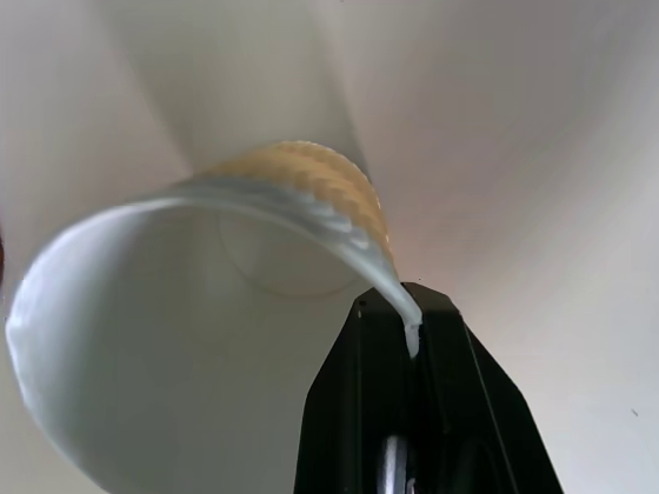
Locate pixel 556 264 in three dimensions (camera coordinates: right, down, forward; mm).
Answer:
(81, 6, 162)

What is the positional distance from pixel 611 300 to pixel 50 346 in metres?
0.17

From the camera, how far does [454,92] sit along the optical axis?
143mm

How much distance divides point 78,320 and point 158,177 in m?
0.09

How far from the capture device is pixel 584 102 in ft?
0.46

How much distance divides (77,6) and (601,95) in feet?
0.54

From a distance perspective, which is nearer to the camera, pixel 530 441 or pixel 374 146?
pixel 530 441

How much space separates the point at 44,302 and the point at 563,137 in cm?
14.6

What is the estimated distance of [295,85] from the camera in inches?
5.76

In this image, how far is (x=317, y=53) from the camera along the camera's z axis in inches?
5.61

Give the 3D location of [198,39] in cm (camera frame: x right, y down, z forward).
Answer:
(-4.0, -6.3, 14.4)

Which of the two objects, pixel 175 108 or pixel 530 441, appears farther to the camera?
pixel 175 108

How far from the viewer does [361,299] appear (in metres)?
0.07

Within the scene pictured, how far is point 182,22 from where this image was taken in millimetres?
143

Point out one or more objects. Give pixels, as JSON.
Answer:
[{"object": "paper cup", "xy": [192, 368]}]

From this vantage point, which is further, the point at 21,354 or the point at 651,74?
the point at 651,74

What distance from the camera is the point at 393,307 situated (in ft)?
0.24

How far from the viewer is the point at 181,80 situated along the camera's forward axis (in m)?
0.15
